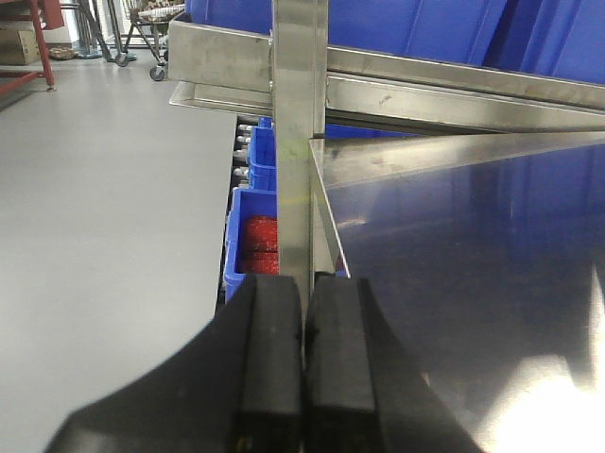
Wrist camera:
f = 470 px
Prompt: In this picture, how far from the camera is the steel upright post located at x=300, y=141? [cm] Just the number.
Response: 57.8

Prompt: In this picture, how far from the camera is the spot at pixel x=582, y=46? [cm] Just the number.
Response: 63.2

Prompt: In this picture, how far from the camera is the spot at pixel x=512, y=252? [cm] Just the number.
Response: 34.7

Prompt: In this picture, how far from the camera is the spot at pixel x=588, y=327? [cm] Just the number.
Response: 29.0

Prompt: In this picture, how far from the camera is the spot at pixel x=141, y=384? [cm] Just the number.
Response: 7.2

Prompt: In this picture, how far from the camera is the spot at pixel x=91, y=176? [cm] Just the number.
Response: 206.1

